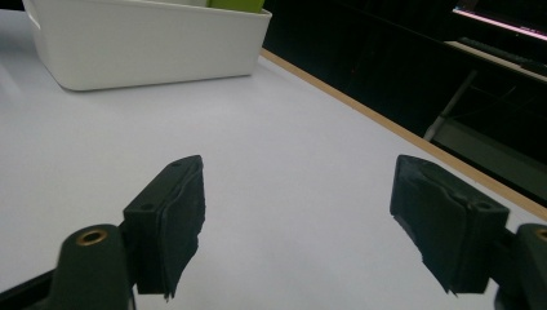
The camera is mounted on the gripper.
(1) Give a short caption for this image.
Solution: An open gripper above a white table with a white bin.
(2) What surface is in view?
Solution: It is a smooth white tabletop with a light brown edge.
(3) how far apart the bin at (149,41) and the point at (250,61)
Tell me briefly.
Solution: That's roughly 16.0 centimeters.
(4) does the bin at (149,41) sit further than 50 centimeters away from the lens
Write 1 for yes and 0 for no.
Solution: 0
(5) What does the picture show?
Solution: Two dark gripper fingers are held open over a mostly empty white tabletop, with a white bin holding something green near the top left.
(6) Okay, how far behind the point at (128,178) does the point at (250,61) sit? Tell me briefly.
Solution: Depth difference is 20.6 centimeters.
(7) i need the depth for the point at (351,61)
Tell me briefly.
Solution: Depth: 151.6 centimeters.
